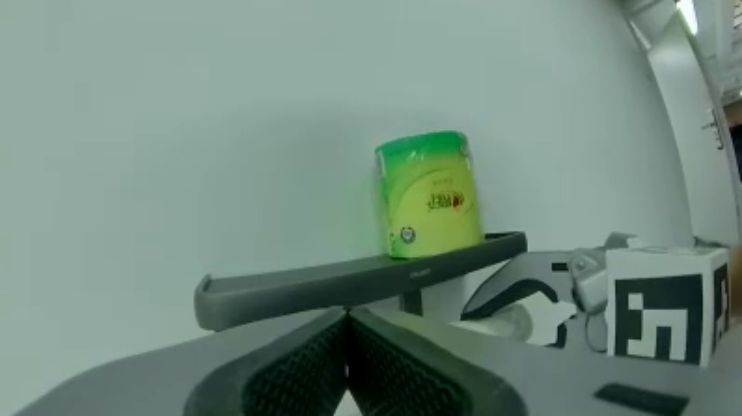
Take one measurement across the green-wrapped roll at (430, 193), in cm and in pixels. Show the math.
Real size ≈ 8.8 cm
Opposite edges: (379, 203), (476, 186)
Size in the image = √((476 − 379)² + (203 − 186)²) = 98 px
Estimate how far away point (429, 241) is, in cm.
22.1
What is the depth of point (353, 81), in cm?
31.4
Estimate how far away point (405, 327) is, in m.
0.09
